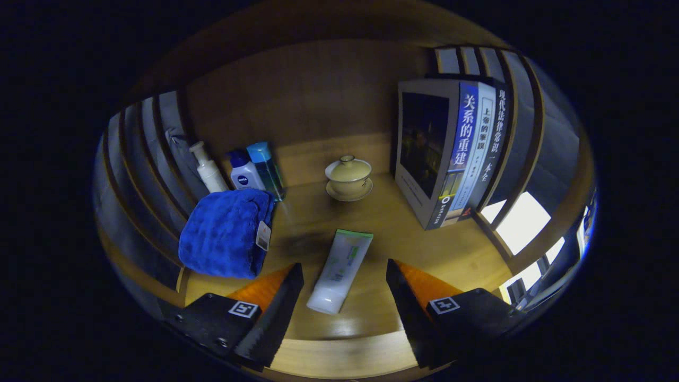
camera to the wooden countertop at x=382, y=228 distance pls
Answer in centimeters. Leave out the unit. 31.4
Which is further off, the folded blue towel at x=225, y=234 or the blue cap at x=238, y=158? blue cap
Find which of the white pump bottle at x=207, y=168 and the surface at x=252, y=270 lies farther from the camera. white pump bottle at x=207, y=168
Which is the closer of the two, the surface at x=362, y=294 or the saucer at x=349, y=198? surface at x=362, y=294
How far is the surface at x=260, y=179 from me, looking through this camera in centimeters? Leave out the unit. 35.5
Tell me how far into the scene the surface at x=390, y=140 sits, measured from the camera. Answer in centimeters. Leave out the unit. 39.4
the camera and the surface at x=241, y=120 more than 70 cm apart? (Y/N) N
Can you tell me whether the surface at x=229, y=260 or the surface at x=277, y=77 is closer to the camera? surface at x=229, y=260
